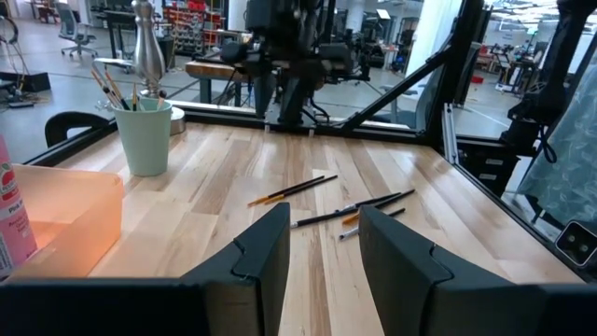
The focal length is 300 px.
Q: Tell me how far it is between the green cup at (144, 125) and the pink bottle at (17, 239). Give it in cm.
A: 21.6
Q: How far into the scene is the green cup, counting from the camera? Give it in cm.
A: 43.4
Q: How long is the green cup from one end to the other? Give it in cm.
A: 11.9
